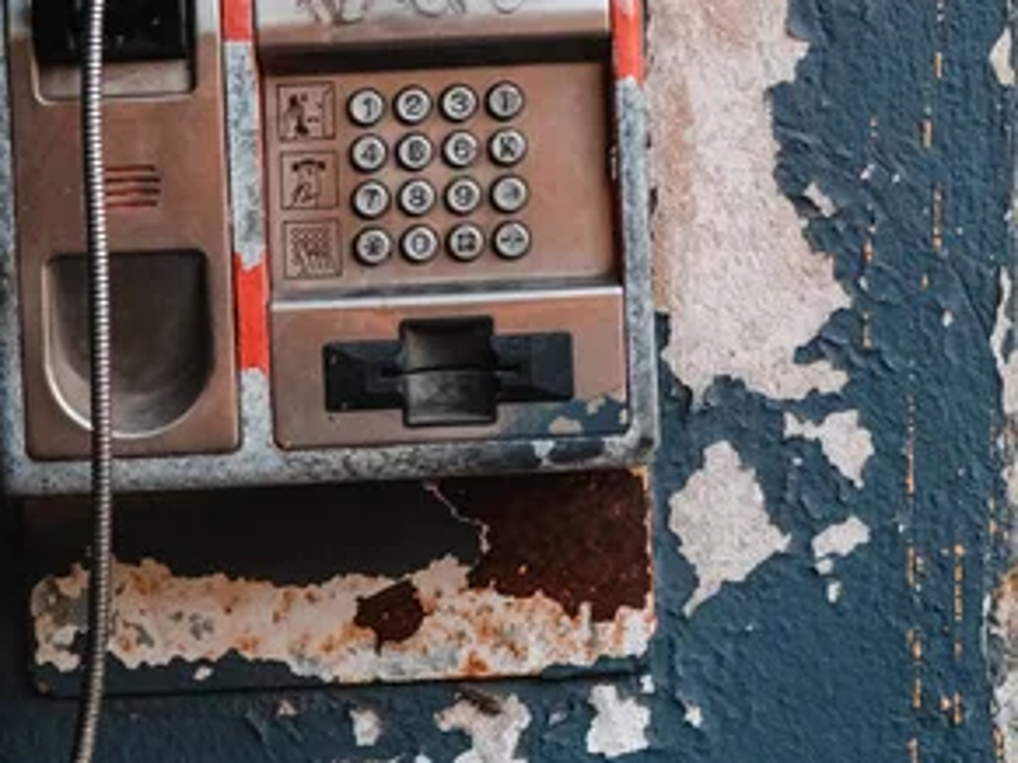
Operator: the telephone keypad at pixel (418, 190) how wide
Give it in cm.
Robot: 10 centimetres
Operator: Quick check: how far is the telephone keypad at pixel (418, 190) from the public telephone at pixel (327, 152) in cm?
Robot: 4 centimetres
